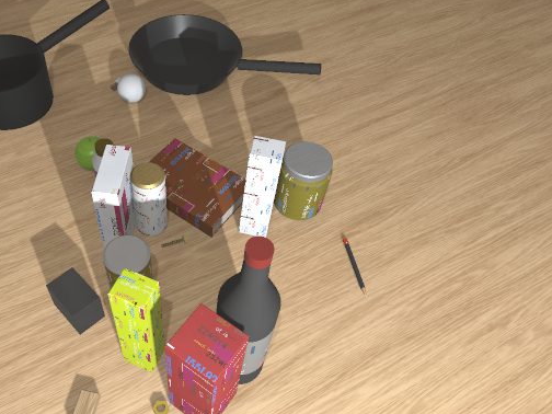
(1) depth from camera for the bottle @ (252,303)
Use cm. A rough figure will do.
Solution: About 61 centimeters.
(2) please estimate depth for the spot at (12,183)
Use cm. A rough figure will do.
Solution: About 93 centimeters.
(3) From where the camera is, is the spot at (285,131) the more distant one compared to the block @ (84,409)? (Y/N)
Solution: Y.
